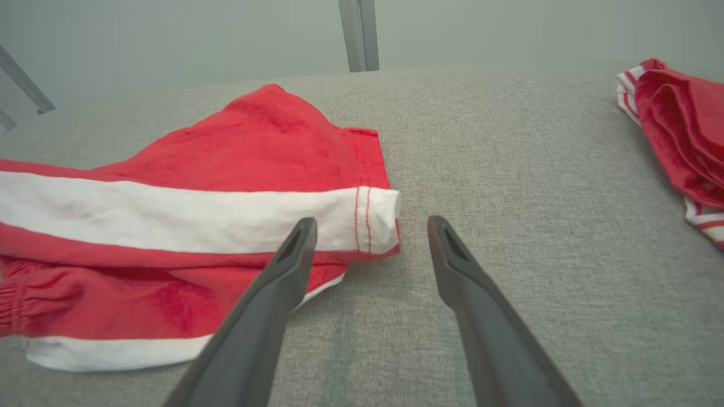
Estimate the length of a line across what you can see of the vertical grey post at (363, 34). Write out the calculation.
True size ≈ 7.1 cm
Endpoints: (343, 36), (376, 33)
Size in the image = √((376 − 343)² + (36 − 33)²) = 33 px
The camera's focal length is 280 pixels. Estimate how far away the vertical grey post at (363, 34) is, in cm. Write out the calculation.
Distance = focal length × true size / size in the image = 280 × 7.1 / 33 = 60.2 cm
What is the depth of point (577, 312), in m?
0.125
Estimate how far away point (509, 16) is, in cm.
53.4
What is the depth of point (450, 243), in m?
0.095
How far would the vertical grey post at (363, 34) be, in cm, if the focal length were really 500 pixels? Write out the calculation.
Distance = focal length × true size / size in the image = 500 × 7.1 / 33 = 107.6 cm
